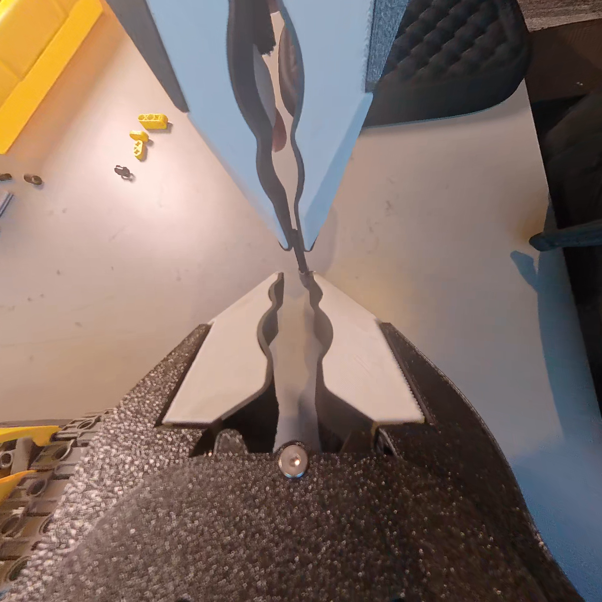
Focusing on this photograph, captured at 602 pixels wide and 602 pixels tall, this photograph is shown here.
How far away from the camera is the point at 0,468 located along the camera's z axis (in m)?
0.116

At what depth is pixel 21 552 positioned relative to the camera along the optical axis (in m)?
0.085

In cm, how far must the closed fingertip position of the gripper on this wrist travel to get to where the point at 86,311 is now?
15.7

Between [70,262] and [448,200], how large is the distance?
0.281 meters

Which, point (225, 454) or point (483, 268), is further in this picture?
point (483, 268)

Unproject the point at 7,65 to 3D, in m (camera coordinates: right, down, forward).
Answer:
(-0.229, -0.184, 0.198)

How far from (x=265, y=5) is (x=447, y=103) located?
0.521 feet

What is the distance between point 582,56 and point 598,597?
0.450 meters

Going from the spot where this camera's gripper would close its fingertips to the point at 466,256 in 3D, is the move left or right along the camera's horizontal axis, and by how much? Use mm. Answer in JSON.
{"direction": "right", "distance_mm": 107}

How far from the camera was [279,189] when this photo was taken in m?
0.110

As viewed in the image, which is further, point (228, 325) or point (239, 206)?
point (239, 206)

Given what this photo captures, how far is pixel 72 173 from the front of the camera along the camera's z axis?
0.698ft

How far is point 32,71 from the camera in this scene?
21.9 centimetres

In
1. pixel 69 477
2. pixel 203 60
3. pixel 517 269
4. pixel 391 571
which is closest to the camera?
pixel 391 571

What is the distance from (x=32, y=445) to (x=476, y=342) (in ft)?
0.775

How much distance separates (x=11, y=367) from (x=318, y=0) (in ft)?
0.864

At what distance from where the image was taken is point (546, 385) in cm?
14.1

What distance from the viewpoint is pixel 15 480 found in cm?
10.4

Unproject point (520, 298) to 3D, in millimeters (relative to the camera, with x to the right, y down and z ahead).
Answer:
(134, -1, 154)

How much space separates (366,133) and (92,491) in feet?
0.786

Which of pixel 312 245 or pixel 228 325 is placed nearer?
pixel 228 325

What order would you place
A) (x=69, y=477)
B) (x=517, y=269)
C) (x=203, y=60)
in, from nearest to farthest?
(x=203, y=60) → (x=69, y=477) → (x=517, y=269)

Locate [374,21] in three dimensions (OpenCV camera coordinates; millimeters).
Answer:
(19, -72, 65)

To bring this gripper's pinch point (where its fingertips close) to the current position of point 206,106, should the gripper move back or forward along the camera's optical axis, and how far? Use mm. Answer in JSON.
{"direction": "back", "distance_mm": 69}

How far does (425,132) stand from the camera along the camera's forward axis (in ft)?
0.622

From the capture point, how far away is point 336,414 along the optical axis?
0.072 metres

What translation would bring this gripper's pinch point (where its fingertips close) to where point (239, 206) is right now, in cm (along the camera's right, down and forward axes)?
(-4.6, -5.7, 3.7)
